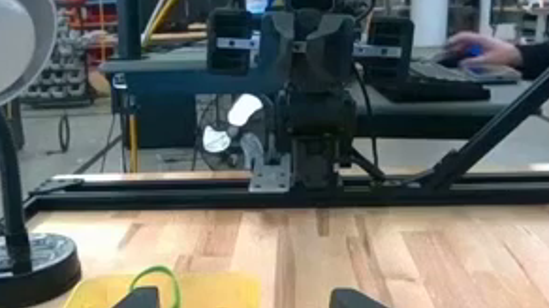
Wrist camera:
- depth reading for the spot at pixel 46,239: 540 millimeters
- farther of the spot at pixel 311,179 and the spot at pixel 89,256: The spot at pixel 311,179
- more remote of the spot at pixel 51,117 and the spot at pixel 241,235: The spot at pixel 51,117
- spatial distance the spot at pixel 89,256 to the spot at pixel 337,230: 239 millimeters
